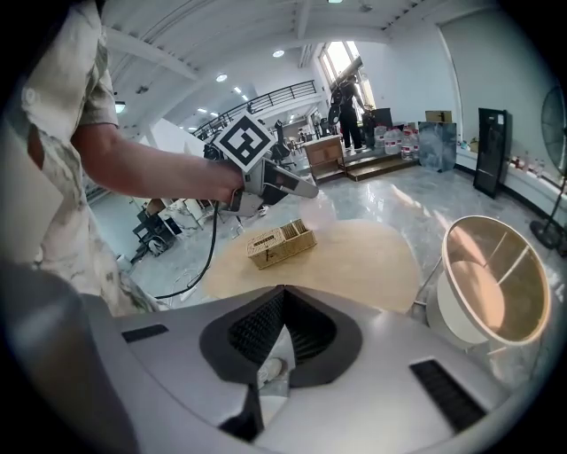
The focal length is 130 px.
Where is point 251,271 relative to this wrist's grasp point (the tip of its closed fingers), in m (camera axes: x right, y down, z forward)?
(-0.171, 0.204, 0.539)

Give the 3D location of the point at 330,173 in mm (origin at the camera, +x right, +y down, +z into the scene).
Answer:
(887, -971, 2575)

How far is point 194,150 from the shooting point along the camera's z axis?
12.670ft

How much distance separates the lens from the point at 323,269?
0.520 meters

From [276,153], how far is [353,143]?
77.56 inches

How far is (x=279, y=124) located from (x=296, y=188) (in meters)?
3.422

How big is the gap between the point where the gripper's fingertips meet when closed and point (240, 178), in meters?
0.174

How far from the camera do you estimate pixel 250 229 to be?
6.856 feet

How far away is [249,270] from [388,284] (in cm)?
61.3

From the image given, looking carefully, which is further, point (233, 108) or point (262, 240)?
point (233, 108)

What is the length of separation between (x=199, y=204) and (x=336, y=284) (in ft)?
12.434

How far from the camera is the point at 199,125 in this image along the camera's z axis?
6380mm

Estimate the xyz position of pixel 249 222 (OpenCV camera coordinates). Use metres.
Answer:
(-0.648, 0.017, 2.310)

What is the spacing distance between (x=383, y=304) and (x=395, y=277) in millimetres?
107

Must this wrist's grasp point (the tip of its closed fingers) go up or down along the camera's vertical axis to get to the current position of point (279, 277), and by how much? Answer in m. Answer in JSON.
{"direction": "down", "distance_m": 0.196}

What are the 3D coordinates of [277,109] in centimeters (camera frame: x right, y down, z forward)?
(-48.2, -628.5, 628.1)

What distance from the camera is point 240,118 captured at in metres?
0.155

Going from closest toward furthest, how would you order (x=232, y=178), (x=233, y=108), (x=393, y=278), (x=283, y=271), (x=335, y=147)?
1. (x=232, y=178)
2. (x=393, y=278)
3. (x=283, y=271)
4. (x=335, y=147)
5. (x=233, y=108)

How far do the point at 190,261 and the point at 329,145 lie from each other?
10.211 feet

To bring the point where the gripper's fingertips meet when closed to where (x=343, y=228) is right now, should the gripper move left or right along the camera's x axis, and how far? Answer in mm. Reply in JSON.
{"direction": "right", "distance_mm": 303}

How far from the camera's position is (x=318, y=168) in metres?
2.637

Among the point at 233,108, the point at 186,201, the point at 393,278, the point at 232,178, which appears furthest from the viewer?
the point at 233,108

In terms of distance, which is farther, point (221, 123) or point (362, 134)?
point (221, 123)

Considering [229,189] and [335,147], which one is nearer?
[229,189]

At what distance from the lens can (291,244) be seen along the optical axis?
0.606 metres

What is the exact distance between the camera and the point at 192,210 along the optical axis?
2.877m

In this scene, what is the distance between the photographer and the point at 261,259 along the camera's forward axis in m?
0.608
